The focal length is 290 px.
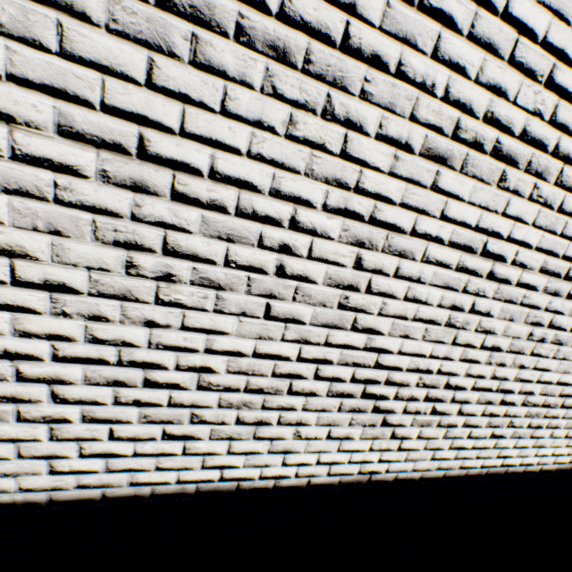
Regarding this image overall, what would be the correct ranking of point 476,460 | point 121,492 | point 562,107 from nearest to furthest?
1. point 562,107
2. point 121,492
3. point 476,460

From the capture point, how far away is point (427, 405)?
2.04 meters

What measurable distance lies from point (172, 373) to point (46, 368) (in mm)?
527

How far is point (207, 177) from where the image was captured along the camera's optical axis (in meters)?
1.15

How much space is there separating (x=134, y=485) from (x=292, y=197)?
1825 mm

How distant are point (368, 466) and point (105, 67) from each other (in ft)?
8.81

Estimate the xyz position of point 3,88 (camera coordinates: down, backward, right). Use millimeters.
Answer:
(-626, -909, -899)

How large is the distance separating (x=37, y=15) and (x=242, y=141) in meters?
0.69

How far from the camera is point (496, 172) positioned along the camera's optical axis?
1.46 metres

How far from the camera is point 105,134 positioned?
1015mm

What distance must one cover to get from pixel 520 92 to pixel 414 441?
2.23 m

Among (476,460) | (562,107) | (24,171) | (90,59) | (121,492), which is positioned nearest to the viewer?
(90,59)

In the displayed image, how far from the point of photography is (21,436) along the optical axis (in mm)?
1362

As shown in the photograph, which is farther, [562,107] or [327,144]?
[562,107]

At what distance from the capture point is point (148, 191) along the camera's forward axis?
111 cm

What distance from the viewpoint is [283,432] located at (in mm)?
1783

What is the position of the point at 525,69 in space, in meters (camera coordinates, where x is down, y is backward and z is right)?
(-0.99, -1.30, 1.09)

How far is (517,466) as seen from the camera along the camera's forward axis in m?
2.72

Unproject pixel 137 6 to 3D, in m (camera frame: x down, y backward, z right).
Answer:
(-0.89, -0.91, -0.48)

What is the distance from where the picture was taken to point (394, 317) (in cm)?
166

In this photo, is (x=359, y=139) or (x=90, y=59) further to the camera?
(x=359, y=139)

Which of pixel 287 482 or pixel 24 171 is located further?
pixel 287 482

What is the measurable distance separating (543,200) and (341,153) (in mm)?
1267
